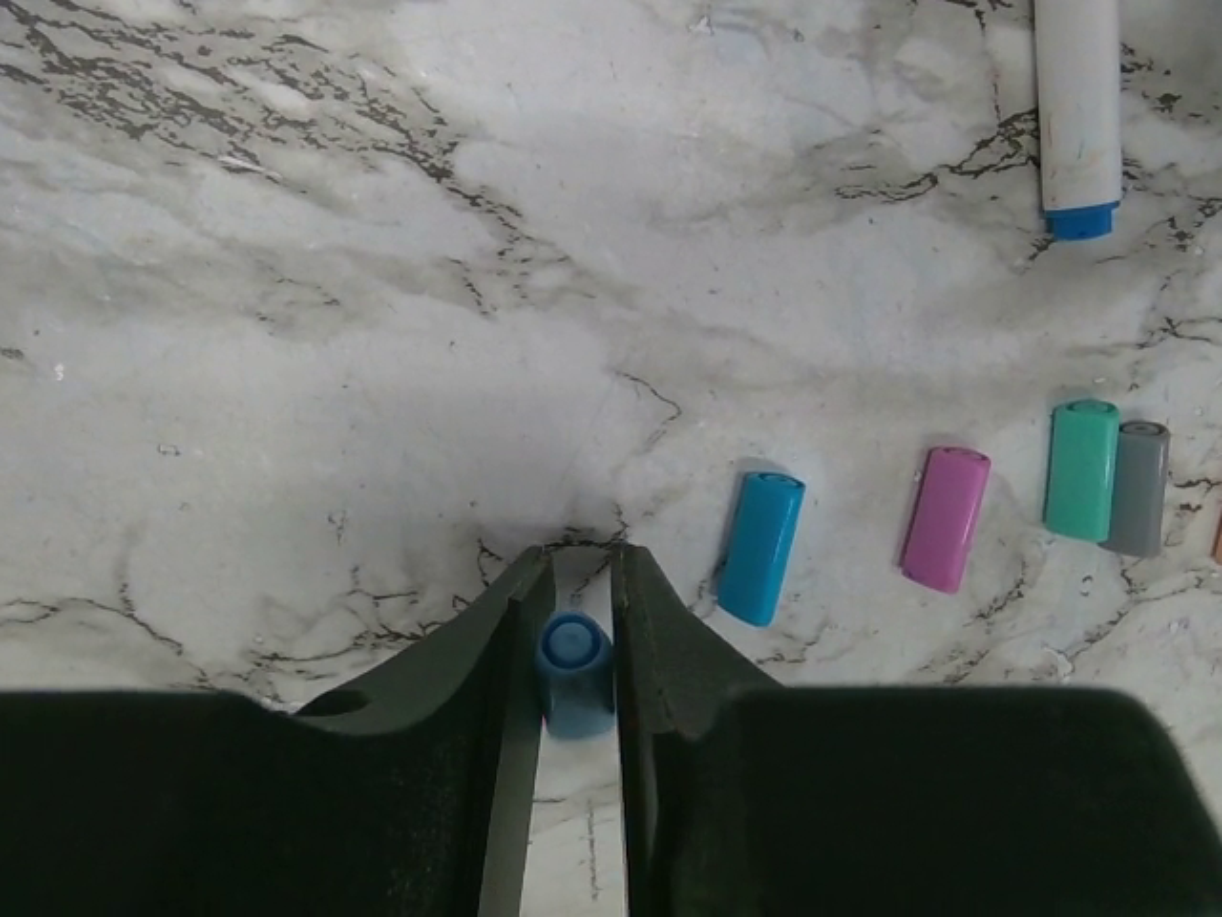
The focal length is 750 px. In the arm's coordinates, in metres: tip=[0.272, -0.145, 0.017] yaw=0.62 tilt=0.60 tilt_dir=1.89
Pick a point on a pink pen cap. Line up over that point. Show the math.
Pink pen cap: at (940, 533)
Going straight down, the gripper lands at: (581, 561)
Gap right in the image ≈ 0.079 m
Gap up in the image ≈ 0.000 m
Image right, in the arm's axes = (cos(yaw), sin(yaw)) = (cos(0.62), sin(0.62)) = (0.814, 0.581)
Image up, in the arm's axes = (-sin(yaw), cos(yaw)) = (-0.581, 0.814)
Move = gap right × image right + gap up × image up = 0.079 × (0.814, 0.581) + 0.000 × (-0.581, 0.814) = (0.064, 0.046) m
Goal = tip + move = (0.272, -0.145) + (0.064, 0.046) = (0.336, -0.099) m
Length of the move = √(0.064² + 0.046²) = 0.079 m
Lined up before moving (within 0.02 m)? 0.079 ≥ 0.02, so no
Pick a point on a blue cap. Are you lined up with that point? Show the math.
Blue cap: at (1075, 224)
Going straight down, the gripper lands at: (581, 561)
Gap right in the image ≈ 0.099 m
Gap up in the image ≈ 0.065 m
Image right, in the arm's axes = (cos(yaw), sin(yaw)) = (cos(0.62), sin(0.62)) = (0.814, 0.581)
Image up, in the arm's axes = (-sin(yaw), cos(yaw)) = (-0.581, 0.814)
Move = gap right × image right + gap up × image up = 0.099 × (0.814, 0.581) + 0.065 × (-0.581, 0.814) = (0.043, 0.110) m
Goal = tip + move = (0.272, -0.145) + (0.043, 0.110) = (0.315, -0.035) m
Length of the move = √(0.043² + 0.110²) = 0.118 m
Lined up (within 0.02 m)? 0.118 ≥ 0.02, so no
